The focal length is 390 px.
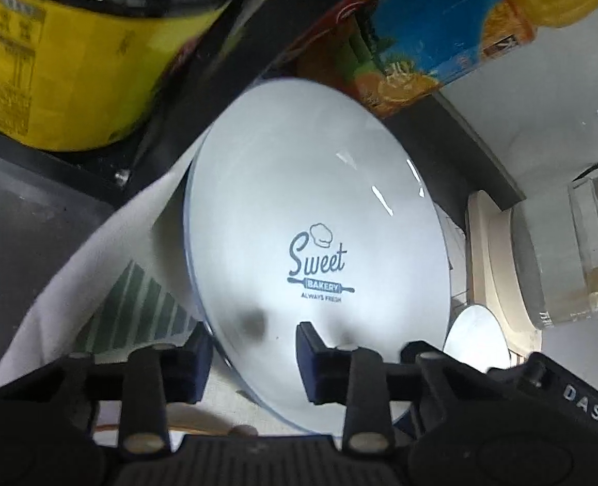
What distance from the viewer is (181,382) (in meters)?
0.097

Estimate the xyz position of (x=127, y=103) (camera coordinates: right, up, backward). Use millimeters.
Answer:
(-58, 48, -116)

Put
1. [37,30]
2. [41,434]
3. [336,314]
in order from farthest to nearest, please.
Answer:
1. [336,314]
2. [37,30]
3. [41,434]

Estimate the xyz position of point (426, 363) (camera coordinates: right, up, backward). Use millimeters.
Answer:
(34, -31, -94)

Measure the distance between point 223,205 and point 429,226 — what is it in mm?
156

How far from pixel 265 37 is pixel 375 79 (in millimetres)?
176

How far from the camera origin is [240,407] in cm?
17.5

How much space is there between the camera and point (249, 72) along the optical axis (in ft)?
0.283

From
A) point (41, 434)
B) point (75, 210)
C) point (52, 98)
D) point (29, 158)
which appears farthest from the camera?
point (75, 210)

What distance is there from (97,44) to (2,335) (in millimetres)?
119

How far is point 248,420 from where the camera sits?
0.575 feet

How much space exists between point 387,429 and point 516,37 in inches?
8.77

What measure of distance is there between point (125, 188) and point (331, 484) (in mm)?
132

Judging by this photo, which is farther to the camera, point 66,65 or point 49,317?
point 49,317

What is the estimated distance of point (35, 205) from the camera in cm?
13.9

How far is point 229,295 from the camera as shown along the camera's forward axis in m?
0.186

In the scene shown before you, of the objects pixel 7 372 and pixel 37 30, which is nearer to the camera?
pixel 37 30

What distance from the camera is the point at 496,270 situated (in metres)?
0.357

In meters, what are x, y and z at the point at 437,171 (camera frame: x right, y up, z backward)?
(0.138, 0.069, -0.360)

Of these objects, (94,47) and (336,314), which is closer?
(94,47)

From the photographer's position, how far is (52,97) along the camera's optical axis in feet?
0.317

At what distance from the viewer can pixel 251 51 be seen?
0.081 m

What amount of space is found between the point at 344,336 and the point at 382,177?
111 millimetres
